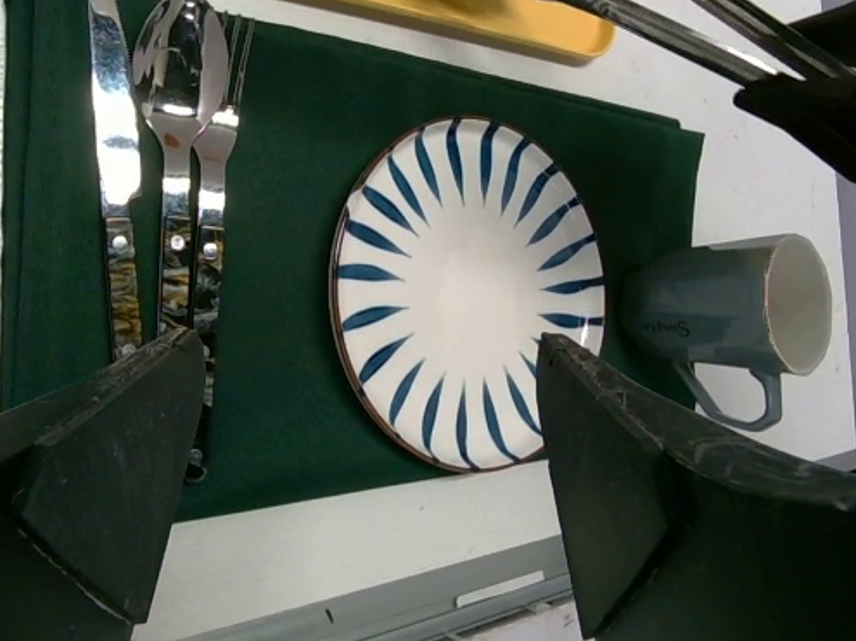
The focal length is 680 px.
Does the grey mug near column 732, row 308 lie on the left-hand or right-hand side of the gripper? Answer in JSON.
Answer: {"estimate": "right"}
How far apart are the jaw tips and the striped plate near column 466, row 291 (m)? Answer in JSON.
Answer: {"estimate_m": 0.251}
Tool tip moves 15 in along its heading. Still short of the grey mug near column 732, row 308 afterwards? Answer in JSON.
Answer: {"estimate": false}
